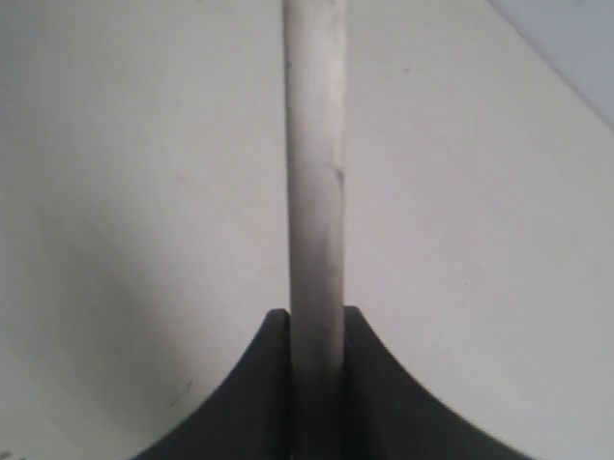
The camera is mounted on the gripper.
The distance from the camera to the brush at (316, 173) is 78 mm.
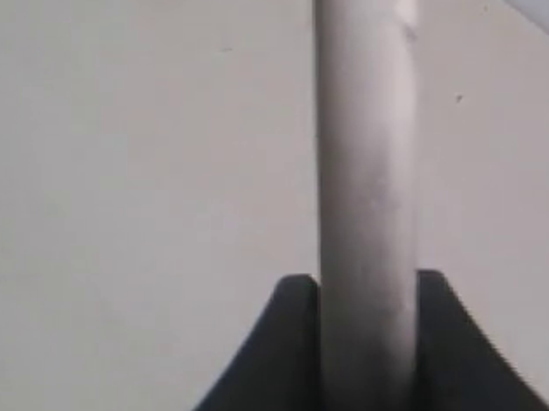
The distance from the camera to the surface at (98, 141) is 399 mm.
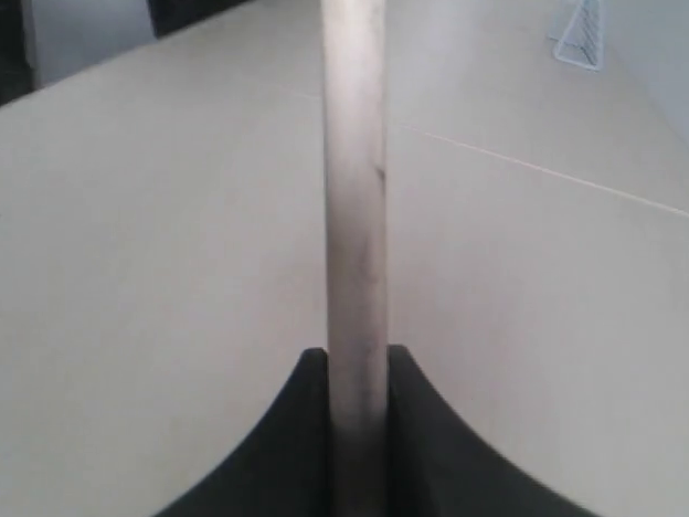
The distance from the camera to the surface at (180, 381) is 275 mm.
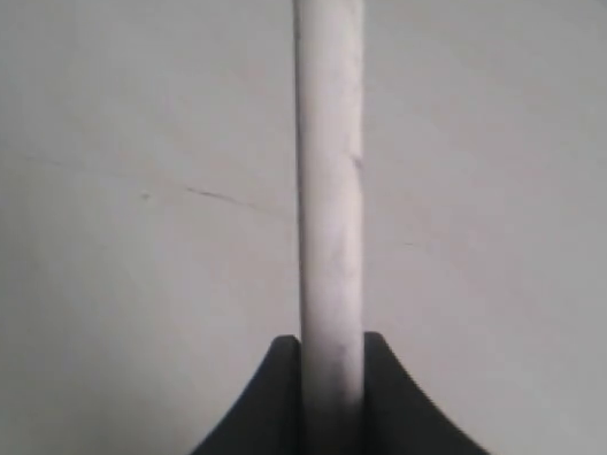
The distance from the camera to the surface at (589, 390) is 258 mm.
